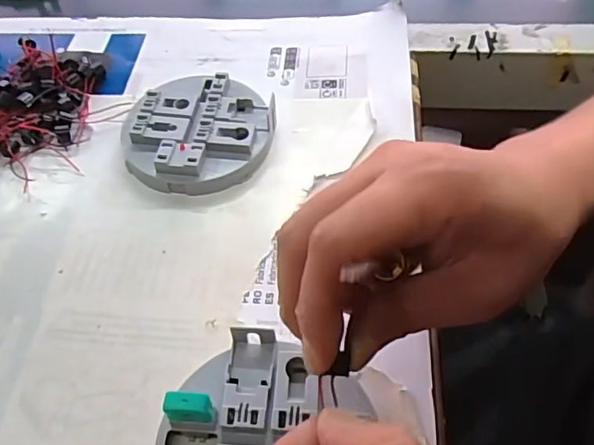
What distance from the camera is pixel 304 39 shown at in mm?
450

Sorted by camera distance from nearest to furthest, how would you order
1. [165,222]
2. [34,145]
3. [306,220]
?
1. [306,220]
2. [165,222]
3. [34,145]

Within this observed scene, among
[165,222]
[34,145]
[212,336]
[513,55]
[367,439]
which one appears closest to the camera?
[367,439]

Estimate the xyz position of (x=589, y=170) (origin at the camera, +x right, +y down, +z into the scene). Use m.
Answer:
(0.122, -0.022, 0.228)

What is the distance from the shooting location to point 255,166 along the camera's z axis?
363mm

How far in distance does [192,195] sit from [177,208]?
1.4 cm

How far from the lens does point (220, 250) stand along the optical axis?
12.94 inches

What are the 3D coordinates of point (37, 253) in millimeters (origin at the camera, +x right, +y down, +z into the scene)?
(-162, 19, 330)

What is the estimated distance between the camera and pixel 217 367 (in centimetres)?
26.9

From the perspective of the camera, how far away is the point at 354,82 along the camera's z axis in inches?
16.25

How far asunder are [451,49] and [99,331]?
1.117 ft

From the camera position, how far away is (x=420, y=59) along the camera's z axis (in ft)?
1.453

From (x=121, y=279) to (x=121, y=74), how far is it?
19.9cm

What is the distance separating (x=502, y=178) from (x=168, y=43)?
34.6 centimetres

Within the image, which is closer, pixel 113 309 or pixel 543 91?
pixel 113 309

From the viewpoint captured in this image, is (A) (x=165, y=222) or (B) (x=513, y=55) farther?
(B) (x=513, y=55)

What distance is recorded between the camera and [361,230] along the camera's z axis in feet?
0.596

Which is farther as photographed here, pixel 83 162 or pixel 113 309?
pixel 83 162

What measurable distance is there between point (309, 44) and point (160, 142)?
0.162 meters

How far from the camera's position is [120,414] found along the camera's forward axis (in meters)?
0.270

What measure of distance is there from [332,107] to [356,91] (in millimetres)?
23

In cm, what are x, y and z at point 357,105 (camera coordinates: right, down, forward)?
(4.4, -8.6, 39.7)

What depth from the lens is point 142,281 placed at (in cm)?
31.8
